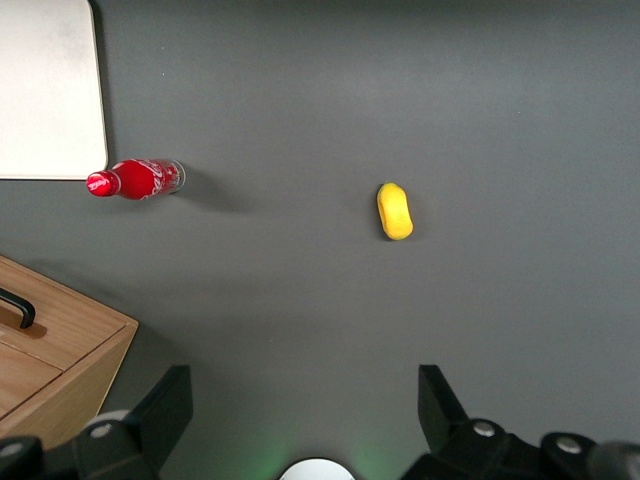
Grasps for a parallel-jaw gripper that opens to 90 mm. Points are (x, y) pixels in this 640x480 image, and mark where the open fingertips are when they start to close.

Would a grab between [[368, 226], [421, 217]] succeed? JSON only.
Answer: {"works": true}

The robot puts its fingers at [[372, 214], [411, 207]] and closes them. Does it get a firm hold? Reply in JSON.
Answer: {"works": true}

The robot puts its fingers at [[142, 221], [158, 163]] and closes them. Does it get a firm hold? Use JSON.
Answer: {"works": false, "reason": "misses"}

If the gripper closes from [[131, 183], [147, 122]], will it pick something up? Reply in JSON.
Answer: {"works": false, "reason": "finger_hits_object"}

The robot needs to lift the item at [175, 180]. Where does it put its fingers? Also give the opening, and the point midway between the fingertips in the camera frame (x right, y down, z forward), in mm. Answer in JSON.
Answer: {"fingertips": [[117, 160], [125, 202]], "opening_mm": 48, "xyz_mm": [-234, -68, 440]}

